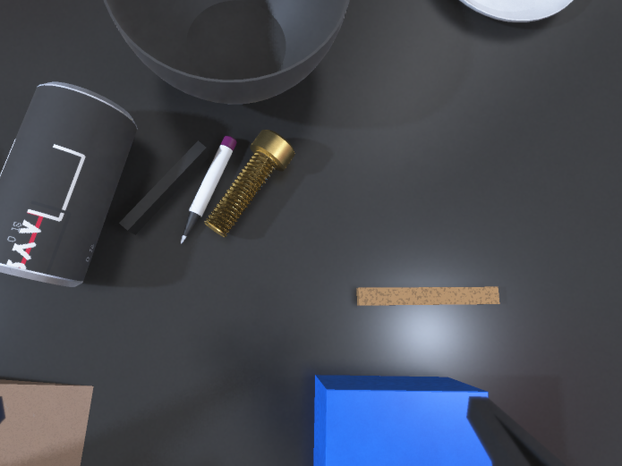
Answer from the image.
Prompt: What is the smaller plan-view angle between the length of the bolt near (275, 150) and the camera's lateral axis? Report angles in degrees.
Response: about 57 deg

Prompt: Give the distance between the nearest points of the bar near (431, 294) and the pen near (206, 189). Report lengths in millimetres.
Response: about 127 mm

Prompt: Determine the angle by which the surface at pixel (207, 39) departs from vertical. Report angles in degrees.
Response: about 90 deg

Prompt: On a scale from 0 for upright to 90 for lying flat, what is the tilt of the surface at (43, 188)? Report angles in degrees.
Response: about 76 deg

